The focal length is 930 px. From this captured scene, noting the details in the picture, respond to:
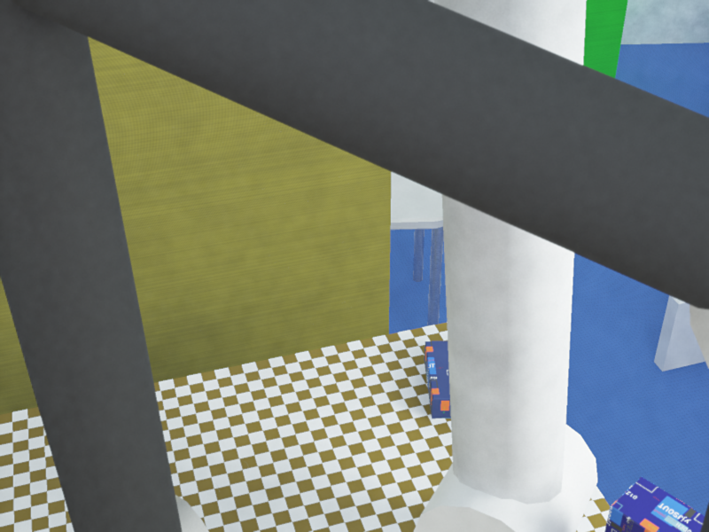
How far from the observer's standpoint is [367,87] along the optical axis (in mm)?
319

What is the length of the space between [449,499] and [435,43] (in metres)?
0.426

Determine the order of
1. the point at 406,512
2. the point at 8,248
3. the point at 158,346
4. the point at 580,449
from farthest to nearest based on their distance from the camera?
the point at 158,346 > the point at 406,512 > the point at 580,449 > the point at 8,248

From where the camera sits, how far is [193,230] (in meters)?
1.284

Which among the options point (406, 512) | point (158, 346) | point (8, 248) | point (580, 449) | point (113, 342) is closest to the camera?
point (8, 248)

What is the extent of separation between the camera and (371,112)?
0.321 m

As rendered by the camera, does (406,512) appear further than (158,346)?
No

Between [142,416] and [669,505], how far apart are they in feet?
1.157

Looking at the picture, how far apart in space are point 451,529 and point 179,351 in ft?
2.612

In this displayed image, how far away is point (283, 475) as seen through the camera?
0.869 metres

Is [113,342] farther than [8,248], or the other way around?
[113,342]

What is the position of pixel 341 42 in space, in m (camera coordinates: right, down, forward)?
(-0.004, -0.076, 0.318)

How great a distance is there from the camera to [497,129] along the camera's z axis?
12.23 inches

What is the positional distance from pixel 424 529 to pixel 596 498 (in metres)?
0.230

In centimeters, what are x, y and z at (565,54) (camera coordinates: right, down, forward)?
(11.0, -11.0, 48.7)

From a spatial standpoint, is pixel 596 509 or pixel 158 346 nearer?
pixel 596 509

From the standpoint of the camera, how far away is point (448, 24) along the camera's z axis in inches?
12.66

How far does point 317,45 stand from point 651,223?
0.417 feet

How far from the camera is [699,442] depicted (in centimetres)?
217.6

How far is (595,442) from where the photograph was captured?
7.150 feet

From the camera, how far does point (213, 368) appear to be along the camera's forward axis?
143.0 centimetres

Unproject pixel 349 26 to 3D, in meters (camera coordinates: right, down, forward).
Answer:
(-0.002, -0.082, 0.318)

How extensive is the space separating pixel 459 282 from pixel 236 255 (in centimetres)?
78.7
